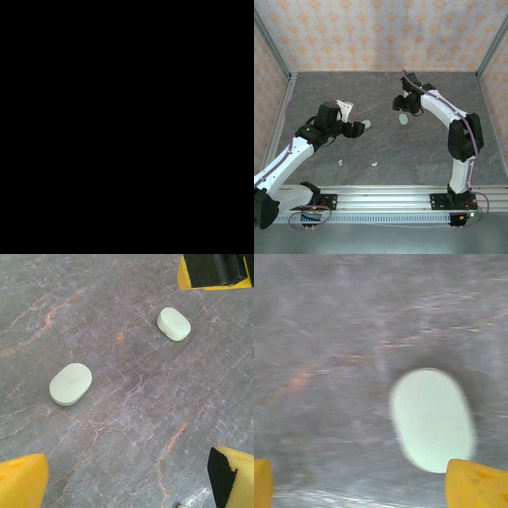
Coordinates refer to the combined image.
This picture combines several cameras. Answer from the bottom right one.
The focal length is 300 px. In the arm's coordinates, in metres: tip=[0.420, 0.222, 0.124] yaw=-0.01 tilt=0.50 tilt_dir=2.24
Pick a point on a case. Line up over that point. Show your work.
Case: pixel (432, 419)
Where the gripper would land: (403, 414)
Error right in the image ≈ 0.016 m
Error up in the image ≈ -0.002 m
Image right, in the arm's axes = (cos(yaw), sin(yaw)) = (cos(-0.01), sin(-0.01)) = (1.000, -0.010)
Image up, in the arm's axes = (-sin(yaw), cos(yaw)) = (0.010, 1.000)
Move = error right · image right + error up · image up = 0.016 · (1.000, -0.010) + (-0.002) · (0.010, 1.000) = (0.016, -0.002) m
Goal = tip + move = (0.420, 0.222) + (0.016, -0.002) = (0.436, 0.220) m
Length of the move = √(0.016² + (-0.002)²) = 0.016 m
Lined up before the move (within 0.02 m)? 0.016 < 0.02, so yes
